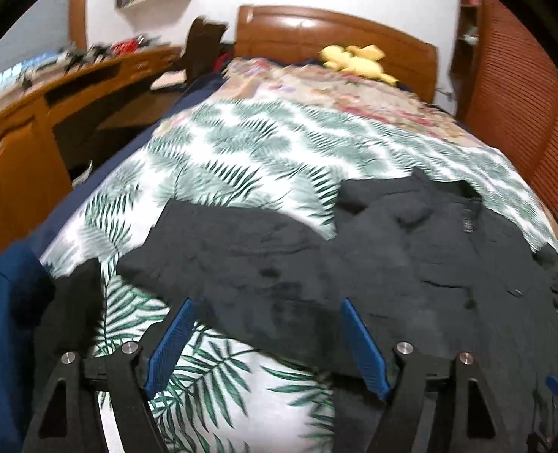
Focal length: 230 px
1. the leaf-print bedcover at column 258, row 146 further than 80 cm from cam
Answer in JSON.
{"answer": false}
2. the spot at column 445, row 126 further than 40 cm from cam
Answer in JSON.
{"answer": true}
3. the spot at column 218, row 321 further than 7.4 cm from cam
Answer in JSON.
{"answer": true}
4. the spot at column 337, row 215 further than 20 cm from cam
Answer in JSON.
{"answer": true}
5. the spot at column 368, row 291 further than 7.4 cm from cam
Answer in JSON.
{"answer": true}
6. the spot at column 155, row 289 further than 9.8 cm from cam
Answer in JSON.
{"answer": true}
